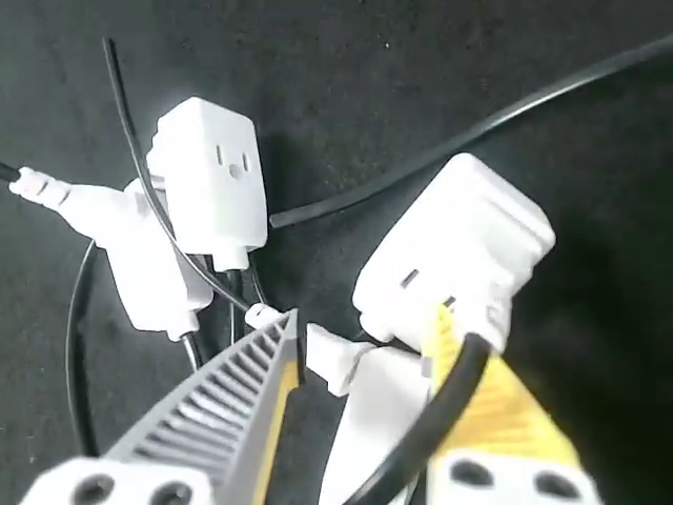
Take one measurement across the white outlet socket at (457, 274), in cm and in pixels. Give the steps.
True size ≈ 4.9 cm
Endpoints: (408, 343), (518, 189)
Size in pixels = √((518 − 408)² + (343 − 189)²) = 189 px
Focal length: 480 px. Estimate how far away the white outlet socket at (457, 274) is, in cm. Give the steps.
Distance from the camera = focal length × true size / size in pixels = 480 × 4.9 / 189 = 12.4 cm
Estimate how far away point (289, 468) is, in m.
0.160
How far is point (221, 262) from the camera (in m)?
0.149
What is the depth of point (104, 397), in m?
0.200
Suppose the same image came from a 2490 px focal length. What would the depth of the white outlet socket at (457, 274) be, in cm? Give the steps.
Distance from the camera = focal length × true size / size in pixels = 2490 × 4.9 / 189 = 64.6 cm
